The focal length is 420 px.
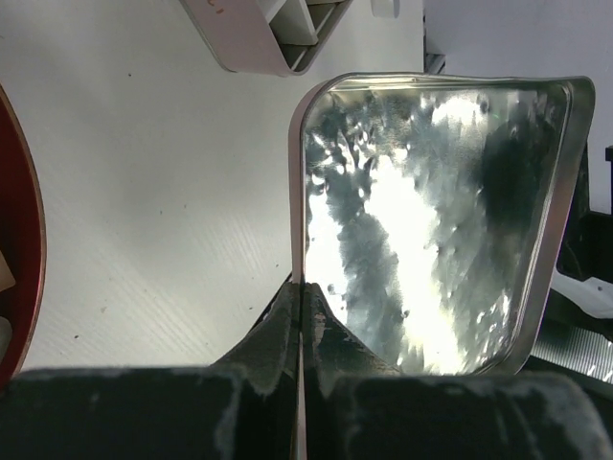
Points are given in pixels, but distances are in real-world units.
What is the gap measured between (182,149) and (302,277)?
0.167m

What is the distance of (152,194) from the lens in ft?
0.868

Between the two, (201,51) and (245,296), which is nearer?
(201,51)

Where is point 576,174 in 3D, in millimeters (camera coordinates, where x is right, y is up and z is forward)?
(152, 31, 231)

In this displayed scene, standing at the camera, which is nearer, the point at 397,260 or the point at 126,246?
the point at 397,260

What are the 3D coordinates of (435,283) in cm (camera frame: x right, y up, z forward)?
(6.3, -2.6, 20.2)

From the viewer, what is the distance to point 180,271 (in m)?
0.303

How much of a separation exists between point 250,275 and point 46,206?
0.640ft

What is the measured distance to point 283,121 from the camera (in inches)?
14.29

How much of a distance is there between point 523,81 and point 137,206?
0.732 ft

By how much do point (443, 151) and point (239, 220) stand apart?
20.5cm

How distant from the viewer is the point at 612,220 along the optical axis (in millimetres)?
270

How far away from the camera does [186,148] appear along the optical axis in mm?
278

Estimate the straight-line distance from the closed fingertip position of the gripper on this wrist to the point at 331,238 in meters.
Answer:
0.021

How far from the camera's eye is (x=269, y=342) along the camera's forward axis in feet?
0.283

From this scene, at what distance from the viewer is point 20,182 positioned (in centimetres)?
17.8

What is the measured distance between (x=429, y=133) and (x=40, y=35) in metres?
0.181

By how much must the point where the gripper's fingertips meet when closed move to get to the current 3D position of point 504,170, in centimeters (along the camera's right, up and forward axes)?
(10.1, 4.9, 5.8)

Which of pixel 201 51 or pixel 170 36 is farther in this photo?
pixel 201 51

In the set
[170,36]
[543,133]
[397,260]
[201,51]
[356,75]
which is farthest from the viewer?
[201,51]

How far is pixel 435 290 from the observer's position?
8.05 inches

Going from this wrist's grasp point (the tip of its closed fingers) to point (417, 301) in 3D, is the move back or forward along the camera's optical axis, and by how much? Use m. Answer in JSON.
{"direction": "forward", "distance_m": 0.050}

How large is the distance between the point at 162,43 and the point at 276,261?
227mm

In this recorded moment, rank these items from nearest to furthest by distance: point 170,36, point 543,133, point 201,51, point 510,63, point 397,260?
1. point 397,260
2. point 543,133
3. point 170,36
4. point 201,51
5. point 510,63

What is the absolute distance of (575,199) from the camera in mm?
264

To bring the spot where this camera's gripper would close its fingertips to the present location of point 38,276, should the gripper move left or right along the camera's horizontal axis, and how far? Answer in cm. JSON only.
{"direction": "left", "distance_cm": 12.2}

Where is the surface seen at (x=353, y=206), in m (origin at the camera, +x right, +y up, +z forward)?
(0.018, 0.009, 0.158)
